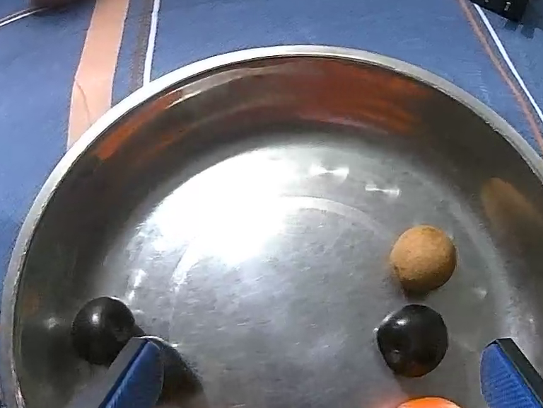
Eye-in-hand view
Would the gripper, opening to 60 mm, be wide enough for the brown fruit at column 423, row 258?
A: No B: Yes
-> B
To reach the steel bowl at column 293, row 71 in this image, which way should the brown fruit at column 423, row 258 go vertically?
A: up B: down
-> A
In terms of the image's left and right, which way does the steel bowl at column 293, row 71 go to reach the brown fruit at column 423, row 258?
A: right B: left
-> A
